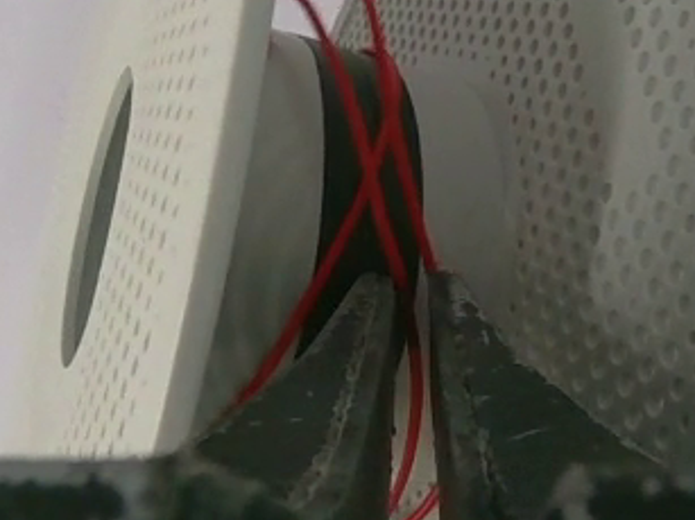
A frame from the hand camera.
From the camera, pixel (603, 132) is more distant than pixel (216, 460) by 5.3 centimetres.
From the camera, pixel (57, 78) is more distant than pixel (370, 444) by 55.3 centimetres.
From the camera, pixel (505, 50) is more distant than pixel (451, 351) by 5.6 centimetres.
The real-world distance between pixel (505, 50) and pixel (451, 351) is approximately 7.5 centimetres.
Looking through the camera, pixel (440, 401) is about 10.9 centimetres away.
